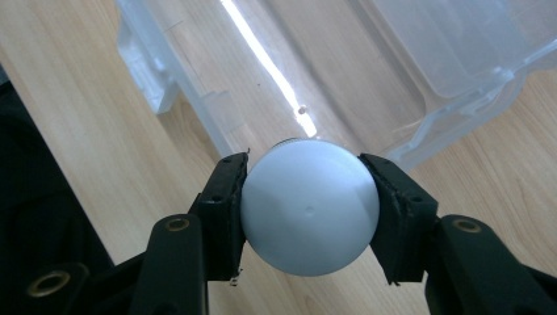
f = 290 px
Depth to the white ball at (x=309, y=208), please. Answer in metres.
About 0.079 m from the camera.
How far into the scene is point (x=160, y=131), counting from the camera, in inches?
Maybe 10.7 in.
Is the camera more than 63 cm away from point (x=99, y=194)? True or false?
false
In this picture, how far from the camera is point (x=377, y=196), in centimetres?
It's about 8.4 cm away.
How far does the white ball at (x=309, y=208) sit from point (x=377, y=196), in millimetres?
I'd say 21 mm.
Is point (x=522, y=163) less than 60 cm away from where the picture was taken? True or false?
true
